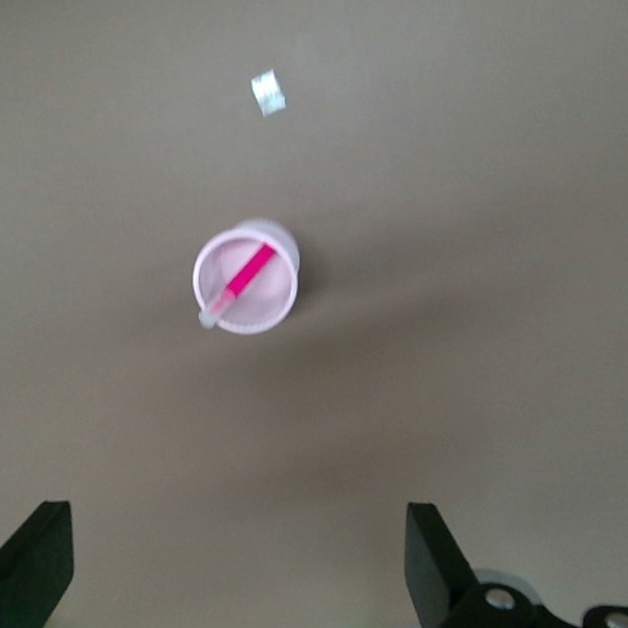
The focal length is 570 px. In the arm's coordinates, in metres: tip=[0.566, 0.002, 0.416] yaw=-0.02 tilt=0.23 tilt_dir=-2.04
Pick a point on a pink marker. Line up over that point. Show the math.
Pink marker: at (209, 316)
Where the gripper would land: (309, 240)
Error right in the picture: about -0.083 m
Error up in the picture: about -0.049 m
Picture right, in the arm's axes = (cos(yaw), sin(yaw)) = (cos(-0.02), sin(-0.02)) = (1.000, -0.020)
Picture up, in the arm's axes = (-sin(yaw), cos(yaw)) = (0.020, 1.000)
Move = error right * picture right + error up * picture up = -0.083 * (1.000, -0.020) + (-0.049) * (0.020, 1.000) = (-0.084, -0.047) m
Target = tip + move = (0.566, 0.002) + (-0.084, -0.047) = (0.482, -0.045) m
Distance to move = sqrt((-0.084)^2 + (-0.047)^2) = 0.096 m
Already lined up (within 0.02 m)? 0.096 >= 0.02, so no
